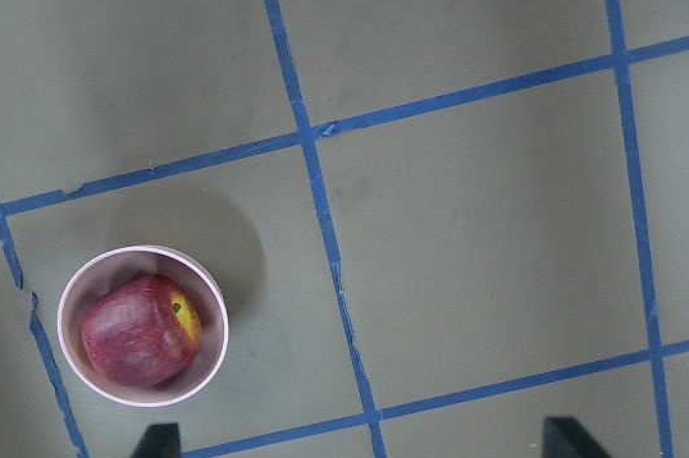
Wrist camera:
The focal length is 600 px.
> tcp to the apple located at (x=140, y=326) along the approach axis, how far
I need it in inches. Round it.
10 inches forward.
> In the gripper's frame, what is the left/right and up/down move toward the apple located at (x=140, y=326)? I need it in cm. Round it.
Shift 14 centimetres to the left and 4 centimetres down.
